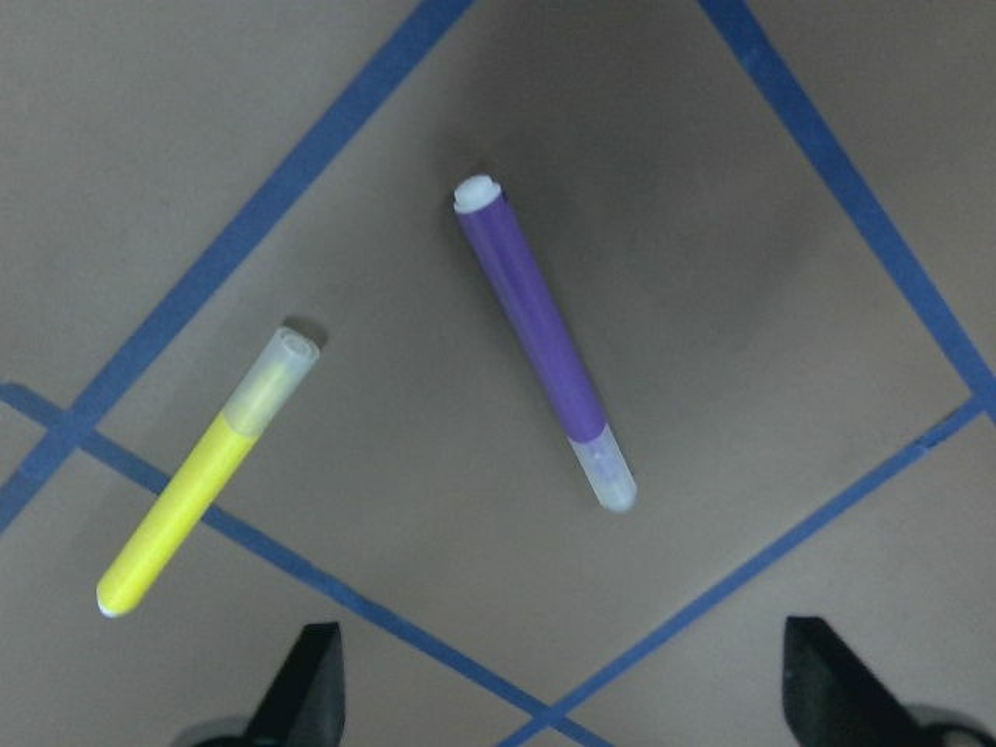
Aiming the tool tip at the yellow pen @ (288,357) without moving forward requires 8.0 cm to the left and 5.6 cm up.
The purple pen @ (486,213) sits 11.8 cm from the gripper's fingertips.
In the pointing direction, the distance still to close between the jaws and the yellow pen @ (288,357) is 7.3 cm.
